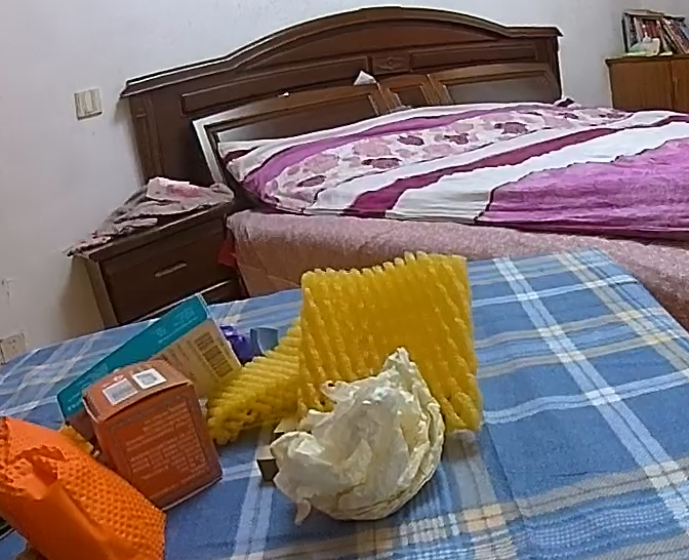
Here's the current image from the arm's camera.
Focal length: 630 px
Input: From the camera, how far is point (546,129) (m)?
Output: 2.15 m
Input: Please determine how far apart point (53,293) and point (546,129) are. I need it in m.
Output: 1.77 m
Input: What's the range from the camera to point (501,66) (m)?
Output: 2.76 m
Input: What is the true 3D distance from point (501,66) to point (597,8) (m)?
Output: 0.99 m
